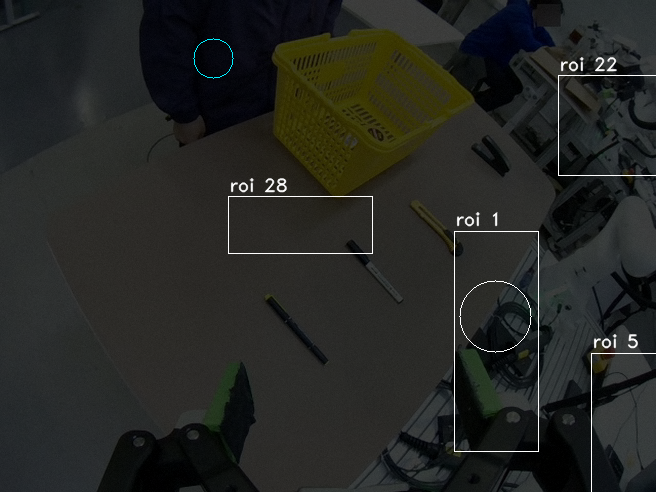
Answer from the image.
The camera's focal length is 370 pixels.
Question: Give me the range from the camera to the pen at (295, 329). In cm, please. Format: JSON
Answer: {"value_cm": 53.0}

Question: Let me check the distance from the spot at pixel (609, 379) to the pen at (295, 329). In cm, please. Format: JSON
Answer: {"value_cm": 99.5}

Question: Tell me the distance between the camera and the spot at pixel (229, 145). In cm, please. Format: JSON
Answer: {"value_cm": 65.0}

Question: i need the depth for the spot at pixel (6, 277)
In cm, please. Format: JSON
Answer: {"value_cm": 110.6}

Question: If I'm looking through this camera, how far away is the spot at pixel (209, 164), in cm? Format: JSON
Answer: {"value_cm": 61.6}

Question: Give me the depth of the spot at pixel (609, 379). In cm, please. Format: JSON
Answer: {"value_cm": 84.1}

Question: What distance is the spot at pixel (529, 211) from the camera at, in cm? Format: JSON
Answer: {"value_cm": 89.4}

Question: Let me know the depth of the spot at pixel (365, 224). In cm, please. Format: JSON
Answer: {"value_cm": 67.1}

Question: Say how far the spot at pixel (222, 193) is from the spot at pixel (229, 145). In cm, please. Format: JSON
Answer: {"value_cm": 11.1}

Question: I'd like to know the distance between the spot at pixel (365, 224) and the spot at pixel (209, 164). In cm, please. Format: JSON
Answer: {"value_cm": 29.9}

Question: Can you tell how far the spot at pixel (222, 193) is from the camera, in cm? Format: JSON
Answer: {"value_cm": 60.0}

